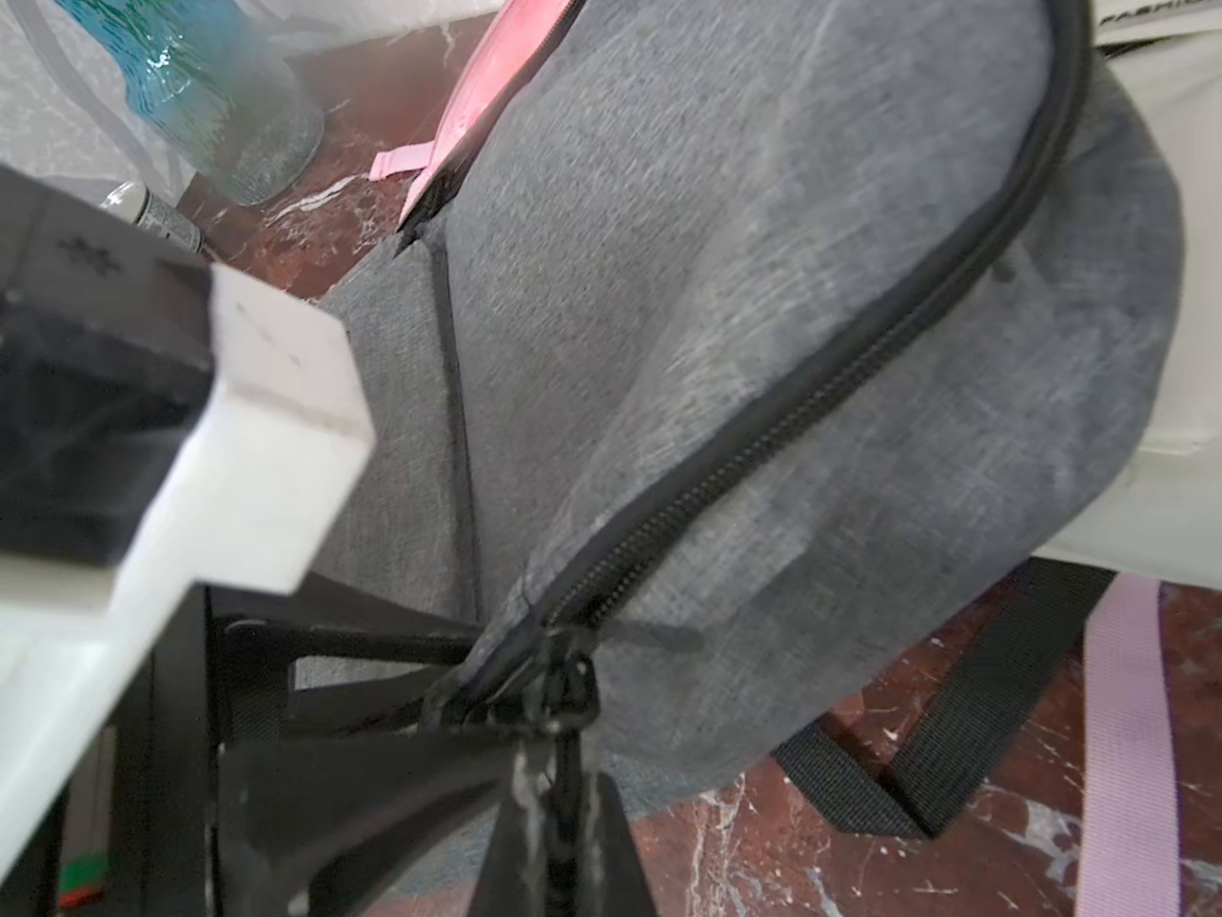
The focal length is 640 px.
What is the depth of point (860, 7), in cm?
10.8
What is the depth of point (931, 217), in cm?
9.8
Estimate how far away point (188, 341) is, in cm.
6.4
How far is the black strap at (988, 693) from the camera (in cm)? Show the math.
True span ≈ 11.3 cm
Edge pixels: (824, 816), (1085, 621)
Span in pixels = sqrt((1085 - 824)^2 + (816 - 621)^2) = 326 px
Depth = focal length * true span / span in pixels = 640 * 11.3 / 326 = 22.2 cm
